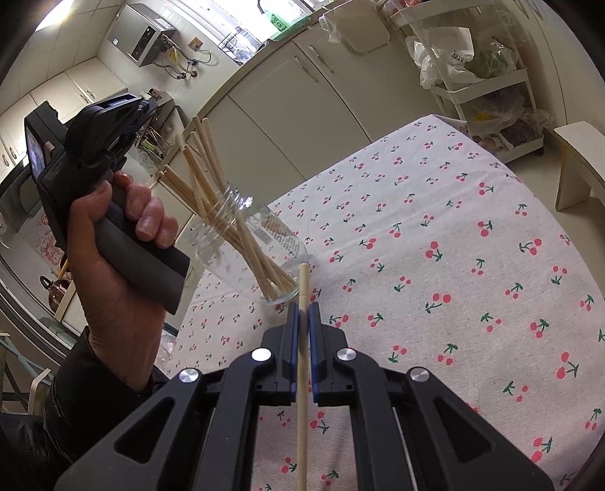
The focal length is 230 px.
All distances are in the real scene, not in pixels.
The distance from the spot at pixel (342, 387) to the spot at pixel (377, 83) is ninety-five centimetres.
The spot at pixel (126, 338) is at a depth of twelve centimetres.
By my estimate, the spot at pixel (172, 98) is one hundred twenty-six centimetres from the camera.
In camera coordinates, the spot at pixel (345, 278) has a depth of twenty centimetres.
Seen from the camera, the spot at pixel (272, 104) lies at a depth of eighty-three centimetres.
For the spot at pixel (166, 284) versus the spot at pixel (342, 387), the deeper object is the spot at pixel (166, 284).
In camera coordinates, the spot at pixel (377, 83) has a depth of sixty-seven centimetres.
